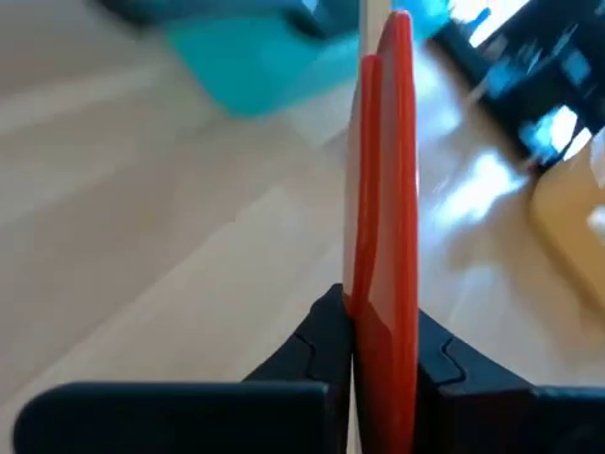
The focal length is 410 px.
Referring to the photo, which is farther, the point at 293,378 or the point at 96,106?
the point at 96,106

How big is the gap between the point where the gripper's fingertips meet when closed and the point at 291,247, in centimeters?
10.8

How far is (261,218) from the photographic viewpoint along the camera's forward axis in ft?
0.695

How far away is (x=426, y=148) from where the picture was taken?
34.8 cm

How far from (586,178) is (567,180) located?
1.9 centimetres

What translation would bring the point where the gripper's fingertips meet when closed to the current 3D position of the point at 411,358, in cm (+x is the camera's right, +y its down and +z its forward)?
(0.1, -0.1, -4.9)

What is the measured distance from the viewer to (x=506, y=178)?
42.0 cm

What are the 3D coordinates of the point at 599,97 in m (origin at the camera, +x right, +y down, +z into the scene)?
(0.308, -0.134, 0.407)

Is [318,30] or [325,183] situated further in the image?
[325,183]

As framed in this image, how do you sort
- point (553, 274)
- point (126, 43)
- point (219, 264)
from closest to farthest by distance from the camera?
point (219, 264) < point (126, 43) < point (553, 274)

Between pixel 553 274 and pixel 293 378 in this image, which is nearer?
pixel 293 378

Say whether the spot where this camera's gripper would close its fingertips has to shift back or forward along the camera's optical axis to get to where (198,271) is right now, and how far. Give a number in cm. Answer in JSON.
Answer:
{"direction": "forward", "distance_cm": 7.0}

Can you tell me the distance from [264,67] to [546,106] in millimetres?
376

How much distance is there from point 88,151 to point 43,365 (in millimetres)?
87

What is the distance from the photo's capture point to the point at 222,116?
0.229 metres

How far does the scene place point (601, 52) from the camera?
1.247ft

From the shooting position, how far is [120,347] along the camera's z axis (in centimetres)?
14.9

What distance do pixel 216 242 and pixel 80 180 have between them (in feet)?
0.199

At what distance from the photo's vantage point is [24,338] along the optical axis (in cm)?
13.4

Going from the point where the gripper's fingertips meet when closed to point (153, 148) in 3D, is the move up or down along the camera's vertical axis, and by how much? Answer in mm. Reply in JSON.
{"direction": "up", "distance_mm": 57}

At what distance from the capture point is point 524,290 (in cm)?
33.7

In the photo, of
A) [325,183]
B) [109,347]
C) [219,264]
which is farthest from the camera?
[325,183]

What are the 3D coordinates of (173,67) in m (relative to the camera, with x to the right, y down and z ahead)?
(-0.070, -0.087, 0.225)

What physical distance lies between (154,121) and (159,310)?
0.094 m

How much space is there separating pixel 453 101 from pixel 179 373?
1.287 feet

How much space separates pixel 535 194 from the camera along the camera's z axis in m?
0.422

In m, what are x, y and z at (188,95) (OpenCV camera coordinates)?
(-0.061, -0.071, 0.222)
